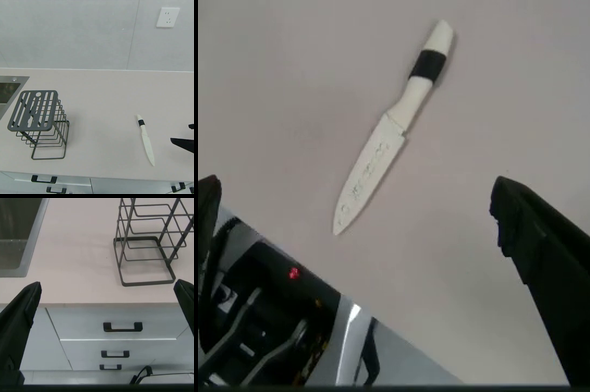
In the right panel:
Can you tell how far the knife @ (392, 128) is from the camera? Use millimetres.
306
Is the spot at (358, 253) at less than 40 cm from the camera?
Yep.
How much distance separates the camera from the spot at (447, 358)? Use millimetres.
288
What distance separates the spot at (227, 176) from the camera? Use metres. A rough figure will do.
0.31
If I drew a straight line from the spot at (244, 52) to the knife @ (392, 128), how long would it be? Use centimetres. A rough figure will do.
17
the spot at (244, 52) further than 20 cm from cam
Yep.
